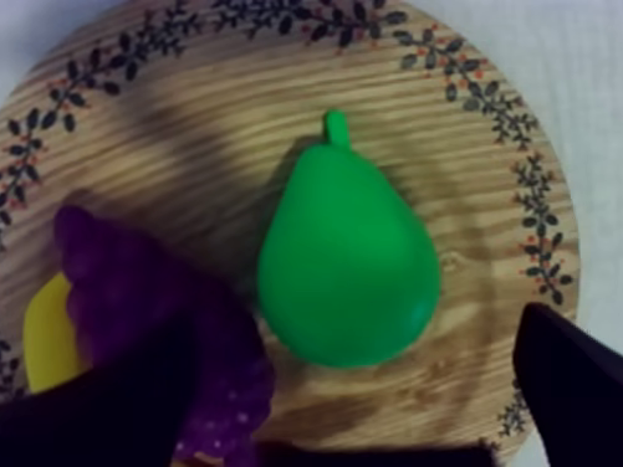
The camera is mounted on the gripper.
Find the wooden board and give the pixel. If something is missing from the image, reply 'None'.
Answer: <246, 136>
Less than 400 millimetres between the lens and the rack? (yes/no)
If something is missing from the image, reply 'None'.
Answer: None
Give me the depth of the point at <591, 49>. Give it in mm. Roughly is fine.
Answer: 220 millimetres
